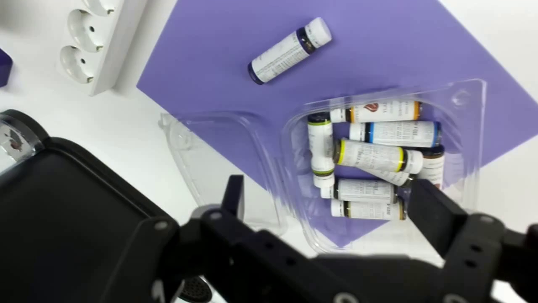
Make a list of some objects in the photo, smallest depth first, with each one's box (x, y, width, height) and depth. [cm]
small bottle: [248, 17, 84, 68], 26.2 cm
small bottle: [330, 99, 92, 24], 27.0 cm
small bottle: [349, 121, 93, 27], 27.5 cm
small bottle: [334, 138, 89, 36], 28.2 cm
small bottle: [417, 145, 28, 44], 28.9 cm
small bottle: [307, 112, 28, 76], 30.0 cm
small bottle: [361, 168, 56, 20], 30.2 cm
white power strip: [56, 0, 91, 96], 30.8 cm
small bottle: [320, 179, 78, 25], 32.2 cm
purple paper sheet: [138, 0, 400, 181], 32.3 cm
small bottle: [331, 198, 76, 23], 33.2 cm
clear plastic container: [162, 80, 324, 177], 38.3 cm
clear plastic lid: [160, 112, 126, 123], 40.7 cm

